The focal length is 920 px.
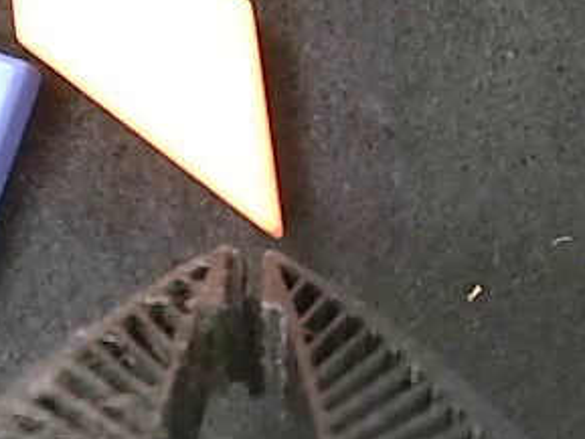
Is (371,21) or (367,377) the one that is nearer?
(367,377)

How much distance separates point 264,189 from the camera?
0.130m

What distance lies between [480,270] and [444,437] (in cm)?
4.7

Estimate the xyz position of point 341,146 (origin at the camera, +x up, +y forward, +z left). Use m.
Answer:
(0.011, 0.137, -0.007)

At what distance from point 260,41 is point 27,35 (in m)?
0.034

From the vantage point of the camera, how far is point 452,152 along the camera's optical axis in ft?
0.447

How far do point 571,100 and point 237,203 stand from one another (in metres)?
0.052

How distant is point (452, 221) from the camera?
0.448 feet

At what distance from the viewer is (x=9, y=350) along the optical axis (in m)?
0.140

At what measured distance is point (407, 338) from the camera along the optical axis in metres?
0.107

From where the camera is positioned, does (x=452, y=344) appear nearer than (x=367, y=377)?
No

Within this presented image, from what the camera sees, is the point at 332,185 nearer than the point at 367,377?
No

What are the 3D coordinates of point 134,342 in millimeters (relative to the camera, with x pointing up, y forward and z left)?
(-14, 107, 18)

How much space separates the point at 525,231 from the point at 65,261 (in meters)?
0.069

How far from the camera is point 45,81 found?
139mm

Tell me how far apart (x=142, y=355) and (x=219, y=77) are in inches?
1.70

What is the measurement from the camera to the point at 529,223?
5.35 inches

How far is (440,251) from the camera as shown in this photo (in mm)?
137

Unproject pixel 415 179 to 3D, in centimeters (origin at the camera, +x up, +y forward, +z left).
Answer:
(0.6, 13.7, -1.8)

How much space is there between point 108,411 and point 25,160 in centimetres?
5.6

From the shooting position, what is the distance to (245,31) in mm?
129
